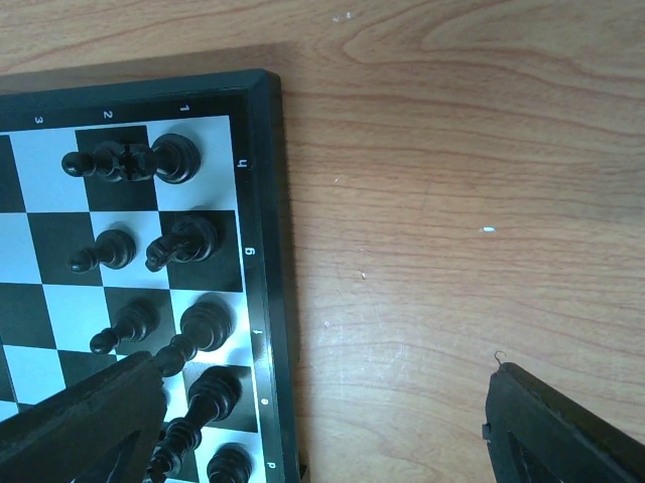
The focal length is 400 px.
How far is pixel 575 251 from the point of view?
0.136 meters

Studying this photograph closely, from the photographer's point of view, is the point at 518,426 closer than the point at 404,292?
Yes

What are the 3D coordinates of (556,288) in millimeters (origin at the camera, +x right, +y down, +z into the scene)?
(84, 17, 140)

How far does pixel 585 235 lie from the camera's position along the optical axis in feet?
0.439

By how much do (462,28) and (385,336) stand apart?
0.114m

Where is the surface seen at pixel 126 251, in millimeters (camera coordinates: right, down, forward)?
(-76, 4, 151)

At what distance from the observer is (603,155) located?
12.7 cm

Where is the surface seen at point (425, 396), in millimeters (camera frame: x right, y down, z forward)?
(42, 64, 161)

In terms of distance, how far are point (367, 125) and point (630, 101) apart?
82 mm

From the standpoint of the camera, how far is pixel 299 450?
18.2 centimetres

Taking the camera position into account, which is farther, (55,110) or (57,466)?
(55,110)

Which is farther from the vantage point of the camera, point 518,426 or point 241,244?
point 241,244

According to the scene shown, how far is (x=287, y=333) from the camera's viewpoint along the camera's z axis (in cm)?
15.3

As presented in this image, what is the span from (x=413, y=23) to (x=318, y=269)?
0.093 m

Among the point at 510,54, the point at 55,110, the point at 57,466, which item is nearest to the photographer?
the point at 57,466

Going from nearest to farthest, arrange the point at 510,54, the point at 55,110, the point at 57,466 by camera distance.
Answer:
the point at 57,466
the point at 510,54
the point at 55,110

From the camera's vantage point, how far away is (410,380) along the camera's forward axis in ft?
0.528

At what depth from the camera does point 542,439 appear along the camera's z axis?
0.235 feet

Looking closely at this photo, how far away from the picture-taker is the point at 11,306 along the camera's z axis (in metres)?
0.176

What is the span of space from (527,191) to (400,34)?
0.224 ft

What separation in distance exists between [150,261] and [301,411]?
3.92 inches

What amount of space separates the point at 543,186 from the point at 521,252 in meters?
0.024

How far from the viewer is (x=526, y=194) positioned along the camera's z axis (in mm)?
135
